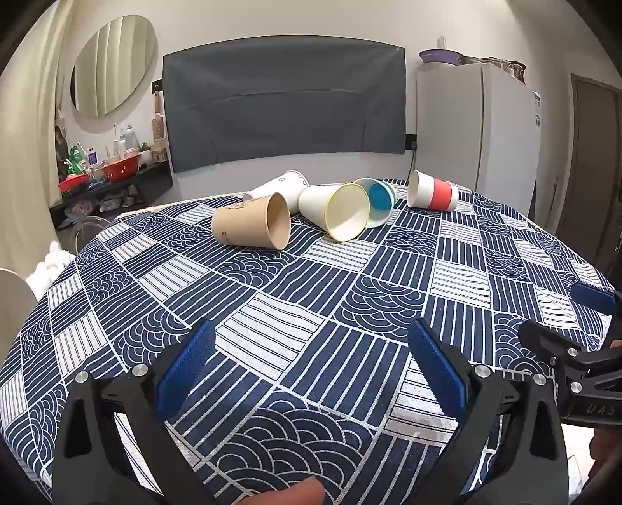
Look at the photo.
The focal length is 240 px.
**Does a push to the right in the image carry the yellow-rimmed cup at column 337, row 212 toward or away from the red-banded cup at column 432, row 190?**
toward

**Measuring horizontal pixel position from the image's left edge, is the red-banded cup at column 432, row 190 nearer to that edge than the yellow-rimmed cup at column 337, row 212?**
no

